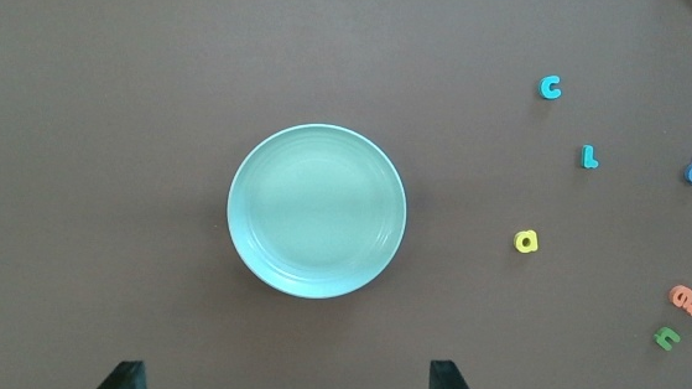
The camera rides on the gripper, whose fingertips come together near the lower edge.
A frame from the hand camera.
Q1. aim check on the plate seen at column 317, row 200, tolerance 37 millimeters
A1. yes

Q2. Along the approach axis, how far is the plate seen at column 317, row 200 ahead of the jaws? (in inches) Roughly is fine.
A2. about 15 inches

